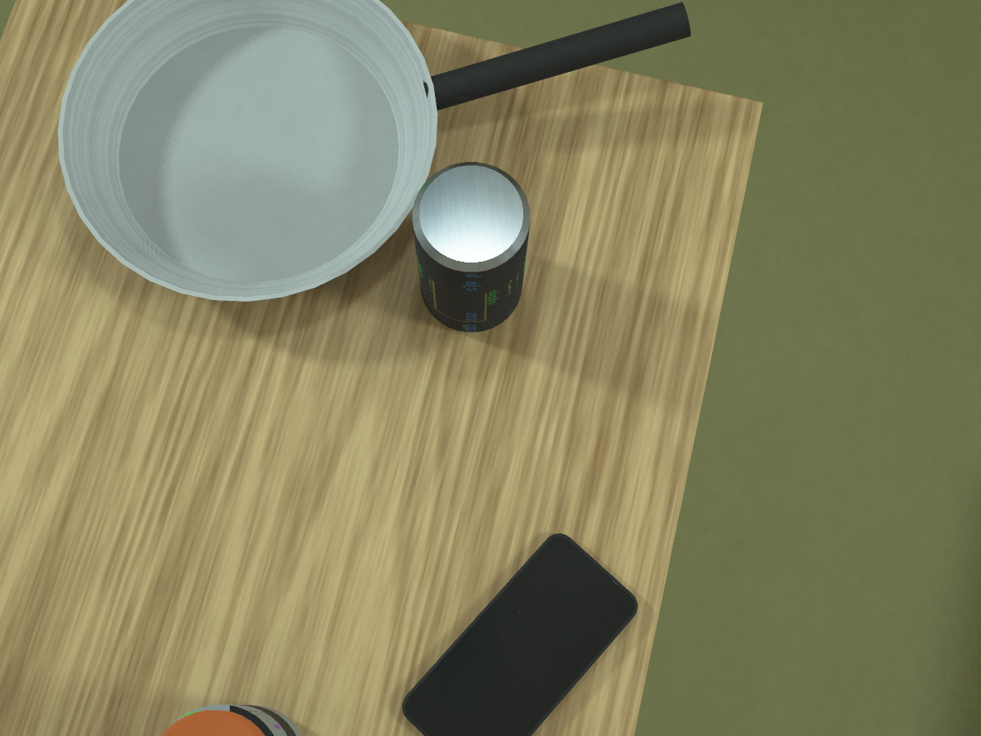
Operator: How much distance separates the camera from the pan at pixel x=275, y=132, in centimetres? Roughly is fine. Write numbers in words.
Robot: Eighty-two centimetres.
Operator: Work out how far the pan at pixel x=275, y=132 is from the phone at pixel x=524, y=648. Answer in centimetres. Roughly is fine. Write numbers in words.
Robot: Thirty-seven centimetres.
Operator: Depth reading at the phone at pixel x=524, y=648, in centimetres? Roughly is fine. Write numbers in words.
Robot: Seventy-three centimetres.
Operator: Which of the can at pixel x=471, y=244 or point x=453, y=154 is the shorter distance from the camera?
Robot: The can at pixel x=471, y=244.
